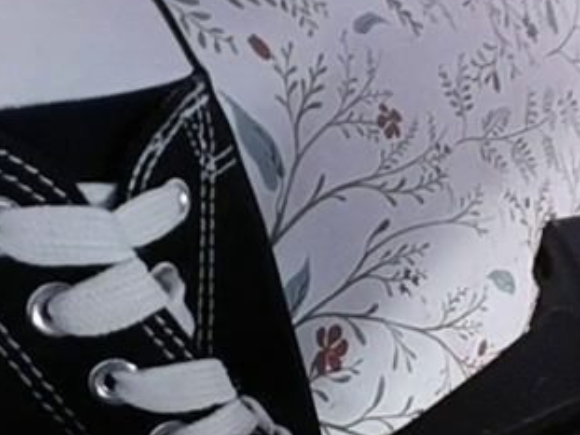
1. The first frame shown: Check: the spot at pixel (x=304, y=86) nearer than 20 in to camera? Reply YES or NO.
YES
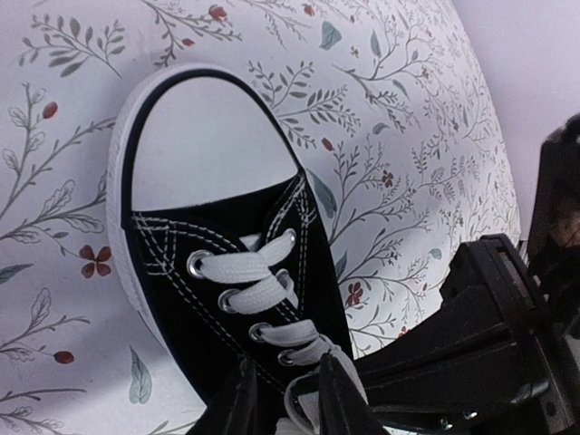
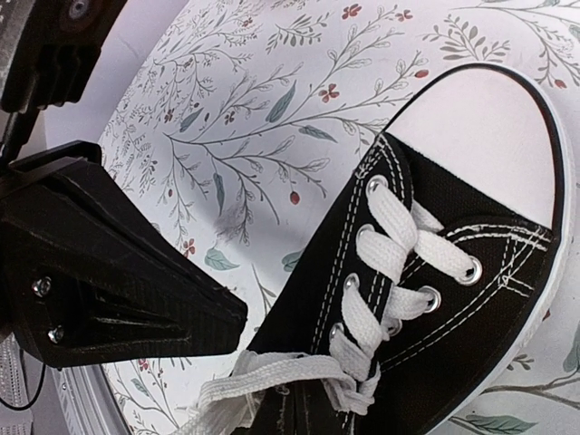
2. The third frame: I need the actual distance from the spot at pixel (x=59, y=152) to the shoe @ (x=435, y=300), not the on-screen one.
about 6.1 in
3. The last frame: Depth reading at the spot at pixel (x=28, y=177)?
about 3.0 in
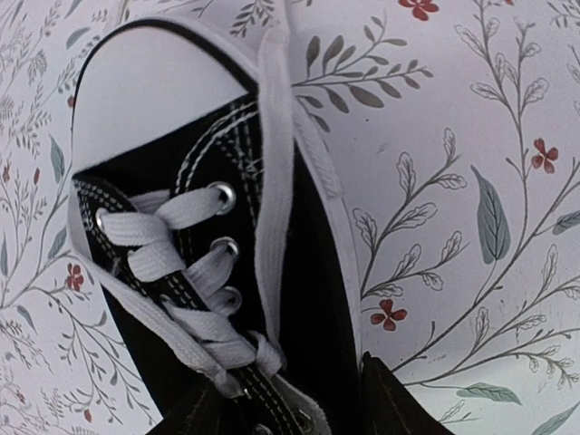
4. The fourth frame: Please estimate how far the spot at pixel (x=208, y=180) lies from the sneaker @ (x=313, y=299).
about 1.6 in
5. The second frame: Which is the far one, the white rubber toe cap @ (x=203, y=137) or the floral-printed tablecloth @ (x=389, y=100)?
the floral-printed tablecloth
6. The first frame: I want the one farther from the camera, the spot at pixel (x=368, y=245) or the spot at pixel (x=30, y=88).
the spot at pixel (x=368, y=245)
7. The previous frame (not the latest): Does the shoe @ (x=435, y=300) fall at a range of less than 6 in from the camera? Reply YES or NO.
YES
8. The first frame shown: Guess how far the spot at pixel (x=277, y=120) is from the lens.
about 7.5 in
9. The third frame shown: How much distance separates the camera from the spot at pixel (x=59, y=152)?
about 4.1 in
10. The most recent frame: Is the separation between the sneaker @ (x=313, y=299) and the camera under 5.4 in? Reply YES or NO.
YES
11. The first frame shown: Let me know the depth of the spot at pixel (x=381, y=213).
about 8.6 in
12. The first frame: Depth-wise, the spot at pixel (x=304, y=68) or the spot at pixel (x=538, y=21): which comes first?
the spot at pixel (x=304, y=68)
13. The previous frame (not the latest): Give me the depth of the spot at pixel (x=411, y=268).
about 3.6 in
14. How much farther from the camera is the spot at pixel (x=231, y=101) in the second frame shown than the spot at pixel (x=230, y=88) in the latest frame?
1.1 in
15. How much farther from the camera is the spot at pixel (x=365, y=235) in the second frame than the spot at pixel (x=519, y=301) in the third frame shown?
4.9 in
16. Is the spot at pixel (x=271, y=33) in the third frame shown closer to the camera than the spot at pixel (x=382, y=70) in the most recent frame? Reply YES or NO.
NO
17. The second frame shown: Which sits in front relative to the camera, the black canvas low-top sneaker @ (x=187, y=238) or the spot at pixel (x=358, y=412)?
the spot at pixel (x=358, y=412)
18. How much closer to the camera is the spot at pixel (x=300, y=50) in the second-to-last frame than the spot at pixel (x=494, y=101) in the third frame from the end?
10.8 in
